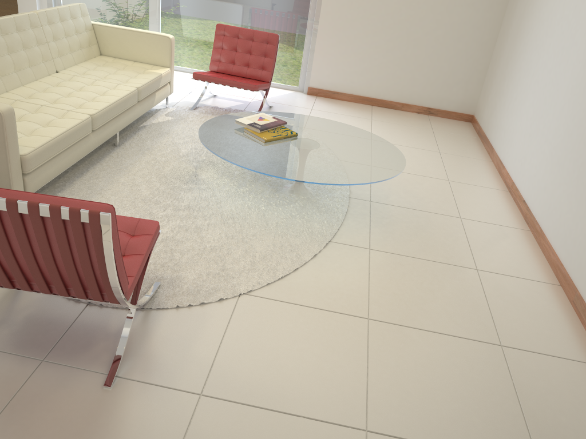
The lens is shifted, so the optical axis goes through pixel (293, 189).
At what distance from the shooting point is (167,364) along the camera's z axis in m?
2.24

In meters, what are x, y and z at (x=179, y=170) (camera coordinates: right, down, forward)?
(-0.89, -0.15, 3.96)

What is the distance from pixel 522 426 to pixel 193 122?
12.4 feet

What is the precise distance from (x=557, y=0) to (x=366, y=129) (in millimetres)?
2105

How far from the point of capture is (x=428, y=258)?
3.31 meters

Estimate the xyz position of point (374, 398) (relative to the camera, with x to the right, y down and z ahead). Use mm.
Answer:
(357, 917, 2220)

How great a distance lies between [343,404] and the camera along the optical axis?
7.11 ft

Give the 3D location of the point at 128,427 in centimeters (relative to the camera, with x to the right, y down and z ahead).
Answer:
(-63, 91, 194)

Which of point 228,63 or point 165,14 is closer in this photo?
point 228,63

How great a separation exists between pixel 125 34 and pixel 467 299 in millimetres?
3925

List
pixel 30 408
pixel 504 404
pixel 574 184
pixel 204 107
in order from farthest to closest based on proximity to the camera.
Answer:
pixel 204 107 > pixel 574 184 > pixel 504 404 > pixel 30 408

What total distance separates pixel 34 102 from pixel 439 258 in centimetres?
303

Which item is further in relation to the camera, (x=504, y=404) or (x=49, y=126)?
(x=49, y=126)

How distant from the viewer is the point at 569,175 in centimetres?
342

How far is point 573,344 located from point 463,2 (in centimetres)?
419

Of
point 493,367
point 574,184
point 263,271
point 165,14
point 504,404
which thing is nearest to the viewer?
point 504,404

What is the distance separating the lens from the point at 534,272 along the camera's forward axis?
332cm

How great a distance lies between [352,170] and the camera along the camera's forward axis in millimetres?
3417

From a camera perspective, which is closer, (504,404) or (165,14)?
(504,404)

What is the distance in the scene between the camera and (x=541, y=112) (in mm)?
4109

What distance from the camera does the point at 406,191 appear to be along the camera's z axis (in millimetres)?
4185

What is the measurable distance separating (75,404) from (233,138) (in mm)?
2090

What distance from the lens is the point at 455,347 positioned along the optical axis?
2579 millimetres
